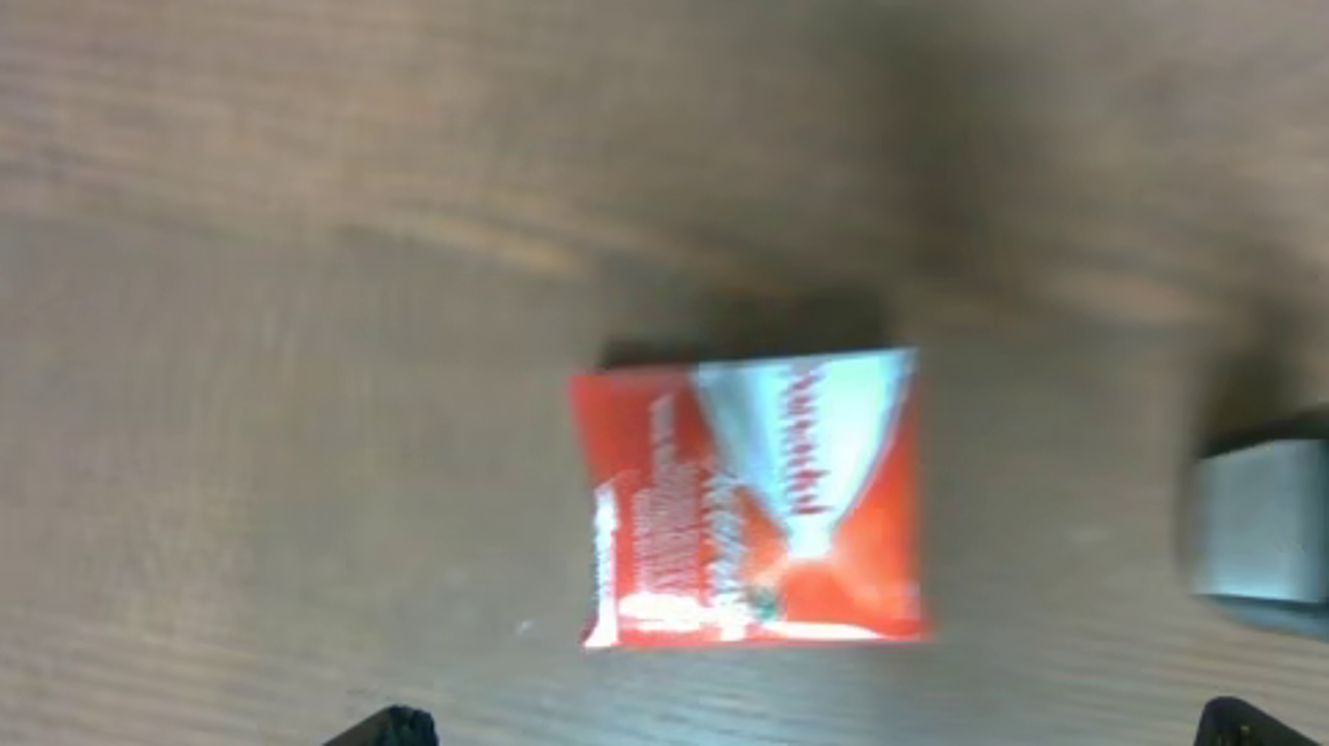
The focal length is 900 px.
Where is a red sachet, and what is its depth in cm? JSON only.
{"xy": [750, 498], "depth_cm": 21.5}
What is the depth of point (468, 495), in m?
0.253
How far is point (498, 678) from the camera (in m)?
0.246
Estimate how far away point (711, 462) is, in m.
0.216
